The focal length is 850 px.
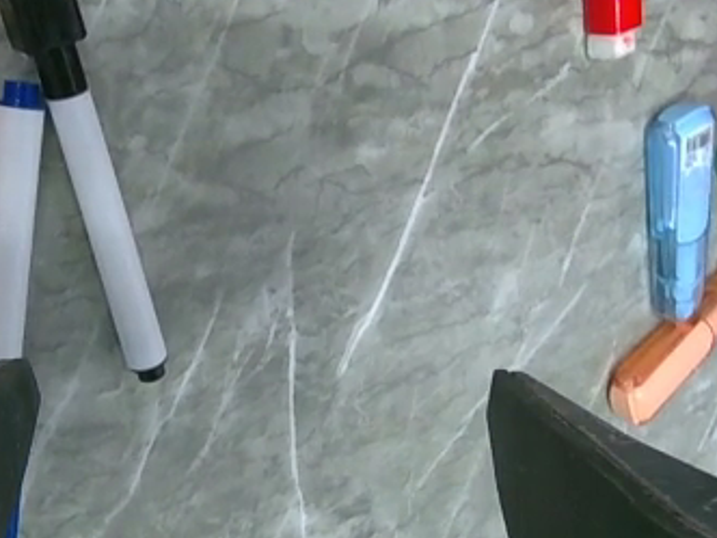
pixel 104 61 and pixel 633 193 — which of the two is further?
pixel 633 193

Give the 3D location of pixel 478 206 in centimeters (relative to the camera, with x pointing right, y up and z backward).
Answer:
(3.6, 1.9, -26.3)

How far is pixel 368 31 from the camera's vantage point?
0.722 ft

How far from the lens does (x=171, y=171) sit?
0.197 meters

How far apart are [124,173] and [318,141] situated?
0.054 meters

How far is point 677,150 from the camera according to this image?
0.976 ft

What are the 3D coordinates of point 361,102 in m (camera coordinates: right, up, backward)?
(0.001, 0.044, -0.225)

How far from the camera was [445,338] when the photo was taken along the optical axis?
272mm

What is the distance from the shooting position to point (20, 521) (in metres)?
0.199

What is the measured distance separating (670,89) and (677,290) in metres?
0.075

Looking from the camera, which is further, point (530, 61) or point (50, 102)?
point (530, 61)

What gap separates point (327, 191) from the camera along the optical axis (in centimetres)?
22.7

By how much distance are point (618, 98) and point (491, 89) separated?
0.060m

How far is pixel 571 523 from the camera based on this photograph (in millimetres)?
106

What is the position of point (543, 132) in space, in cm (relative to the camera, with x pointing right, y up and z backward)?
(5.8, 4.3, -27.2)

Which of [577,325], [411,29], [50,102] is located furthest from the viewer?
[577,325]

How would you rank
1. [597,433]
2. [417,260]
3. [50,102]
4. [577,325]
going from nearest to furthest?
[597,433] < [50,102] < [417,260] < [577,325]

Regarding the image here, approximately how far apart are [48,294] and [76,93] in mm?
47

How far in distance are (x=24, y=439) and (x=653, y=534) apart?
0.103 m

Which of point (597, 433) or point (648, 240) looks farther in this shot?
point (648, 240)

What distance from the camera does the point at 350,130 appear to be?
0.741 ft

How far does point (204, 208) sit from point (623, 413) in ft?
0.667

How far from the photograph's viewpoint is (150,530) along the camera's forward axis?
22.3 centimetres
